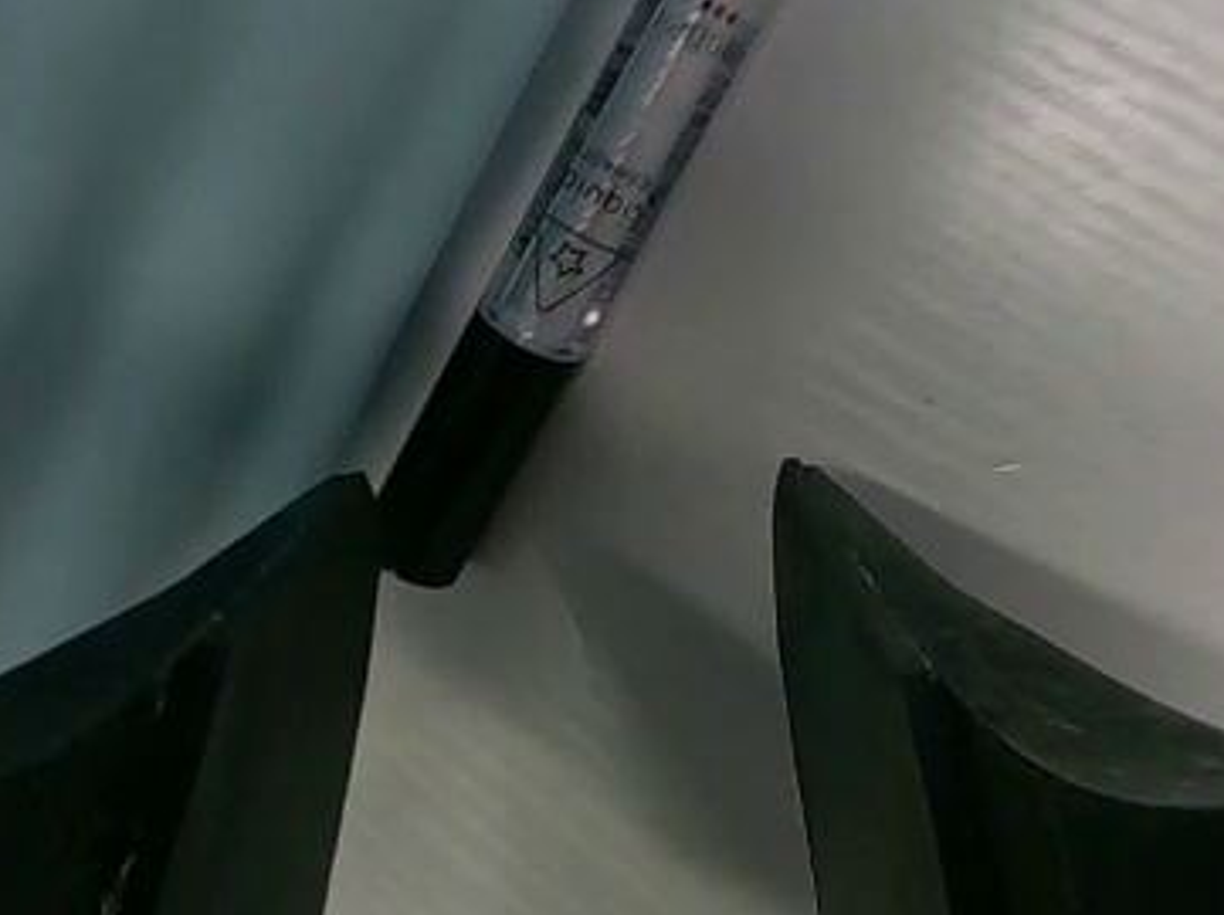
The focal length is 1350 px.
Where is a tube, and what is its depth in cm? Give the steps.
Pixel: (598, 238)
Edges: (526, 210), (631, 266)
Size in the image = √((631 − 526)² + (266 − 210)²) = 119 px
Actual size ≈ 1.4 cm
Depth = focal length × actual size ÷ size in the image = 1350 × 1.4 ÷ 119 = 15.9 cm
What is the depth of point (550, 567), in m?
0.17
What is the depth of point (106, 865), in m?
0.07
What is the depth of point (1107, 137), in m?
0.14
